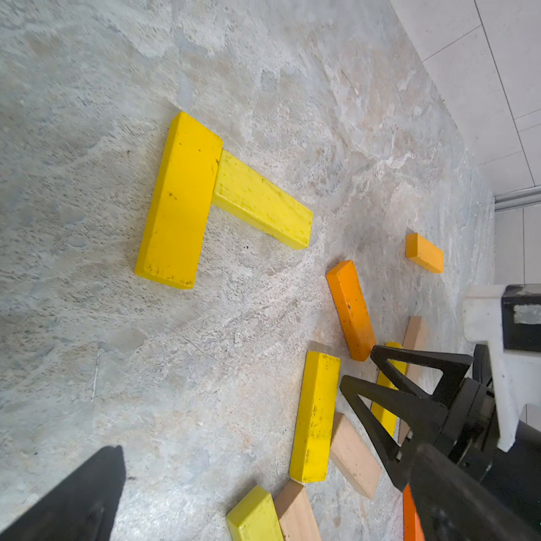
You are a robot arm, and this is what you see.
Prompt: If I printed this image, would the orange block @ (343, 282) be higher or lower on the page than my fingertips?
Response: In the image, the orange block @ (343, 282) appears higher than the fingertips.

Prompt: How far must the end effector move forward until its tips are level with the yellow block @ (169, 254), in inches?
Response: 3 inches forward.

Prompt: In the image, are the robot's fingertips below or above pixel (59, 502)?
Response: The robot's fingertips appear above pixel (59, 502) in the image.

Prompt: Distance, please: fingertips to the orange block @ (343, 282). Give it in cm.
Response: Around 19 centimeters to the orange block @ (343, 282).

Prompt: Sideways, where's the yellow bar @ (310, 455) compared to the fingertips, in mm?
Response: Roughly 32 millimeters to the right.

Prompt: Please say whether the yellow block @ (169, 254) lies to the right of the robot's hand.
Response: no

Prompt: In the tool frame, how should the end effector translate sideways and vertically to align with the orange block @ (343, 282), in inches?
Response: Move the gripper 3 inches to the right and 1 inch down.

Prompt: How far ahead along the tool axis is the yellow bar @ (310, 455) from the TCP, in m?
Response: 0.08 meters or so.

